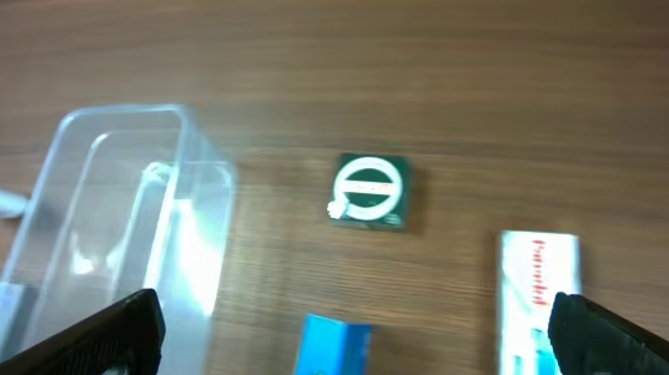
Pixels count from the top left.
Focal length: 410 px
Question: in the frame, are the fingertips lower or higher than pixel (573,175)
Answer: lower

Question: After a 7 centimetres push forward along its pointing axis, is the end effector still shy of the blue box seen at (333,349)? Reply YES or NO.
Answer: YES

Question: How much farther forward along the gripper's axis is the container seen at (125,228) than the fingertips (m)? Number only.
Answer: 0.27

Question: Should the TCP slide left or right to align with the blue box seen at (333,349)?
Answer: left

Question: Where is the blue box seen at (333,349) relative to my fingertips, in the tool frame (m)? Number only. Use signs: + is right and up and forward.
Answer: [-0.02, -0.14, 0.11]

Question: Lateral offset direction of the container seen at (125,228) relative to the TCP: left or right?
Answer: left

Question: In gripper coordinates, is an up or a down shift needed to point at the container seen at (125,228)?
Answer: down

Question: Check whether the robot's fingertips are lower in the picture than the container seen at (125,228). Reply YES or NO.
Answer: YES

